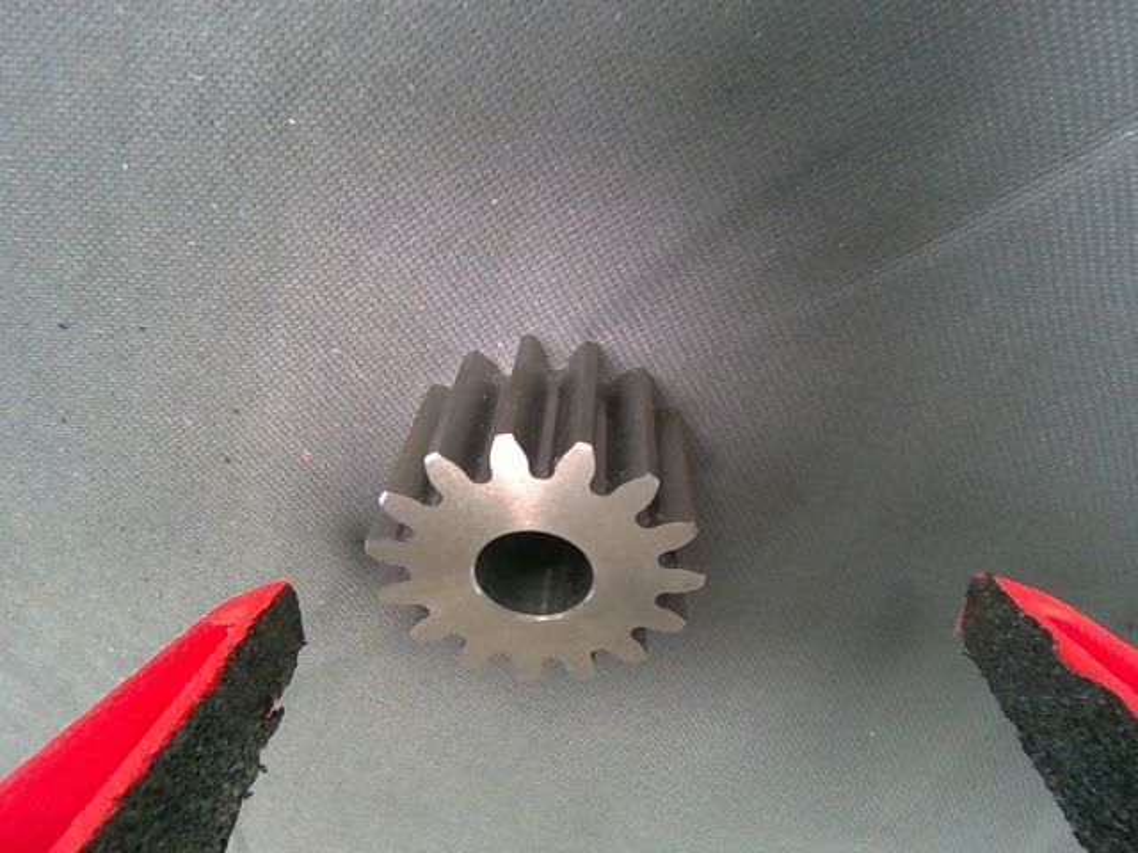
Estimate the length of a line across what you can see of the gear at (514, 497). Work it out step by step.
Physical span: about 4.0 cm
Opposite edges: (402, 448), (703, 580)
Span in pixels = sqrt((703 - 402)^2 + (580 - 448)^2) = 329 px
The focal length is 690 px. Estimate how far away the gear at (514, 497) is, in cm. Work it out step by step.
Depth = focal length * physical span / span in pixels = 690 * 4.0 / 329 = 8.4 cm
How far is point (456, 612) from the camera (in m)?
0.09
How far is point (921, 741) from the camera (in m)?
0.14
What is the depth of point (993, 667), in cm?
9.0
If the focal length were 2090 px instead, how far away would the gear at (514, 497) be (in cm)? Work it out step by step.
Depth = focal length * physical span / span in pixels = 2090 * 4.0 / 329 = 25.4 cm
